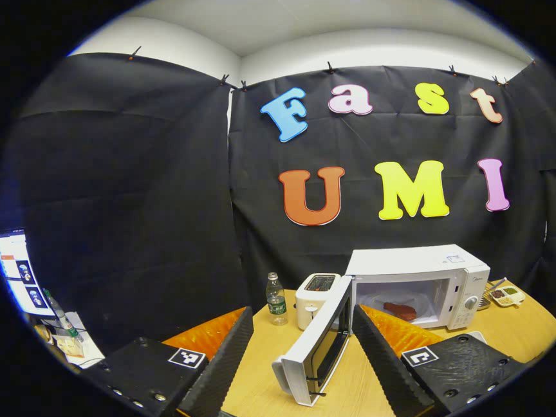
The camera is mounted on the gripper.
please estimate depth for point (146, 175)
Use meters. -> 0.694 m.
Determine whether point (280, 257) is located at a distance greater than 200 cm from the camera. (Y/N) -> N.
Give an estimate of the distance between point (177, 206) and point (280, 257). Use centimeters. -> 53.1 cm.
